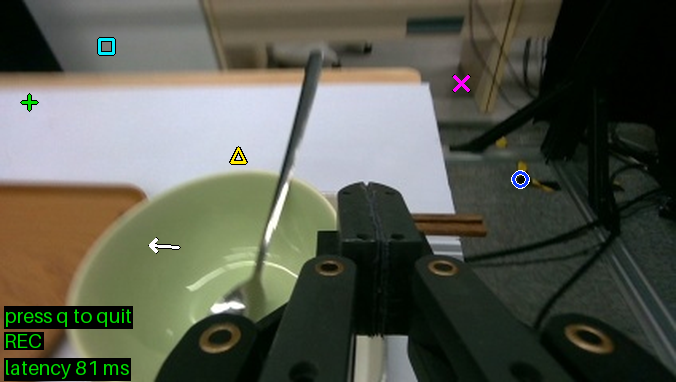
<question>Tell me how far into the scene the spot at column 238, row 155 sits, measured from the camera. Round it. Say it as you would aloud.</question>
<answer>thirty-three centimetres</answer>
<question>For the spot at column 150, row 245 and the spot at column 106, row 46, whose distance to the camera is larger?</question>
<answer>the spot at column 106, row 46</answer>
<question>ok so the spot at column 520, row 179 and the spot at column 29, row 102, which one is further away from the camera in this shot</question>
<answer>the spot at column 520, row 179</answer>
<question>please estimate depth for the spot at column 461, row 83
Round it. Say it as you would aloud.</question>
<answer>one hundred seventy-three centimetres</answer>
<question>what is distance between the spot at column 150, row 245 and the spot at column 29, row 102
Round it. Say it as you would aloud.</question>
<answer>forty-three centimetres</answer>
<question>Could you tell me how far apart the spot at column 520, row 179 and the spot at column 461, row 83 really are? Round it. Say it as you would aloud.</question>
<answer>seventy-four centimetres</answer>
